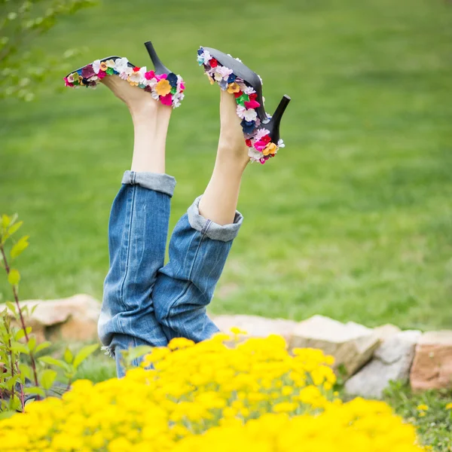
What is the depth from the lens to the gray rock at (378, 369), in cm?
570.7
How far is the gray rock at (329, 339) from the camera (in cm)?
575.0
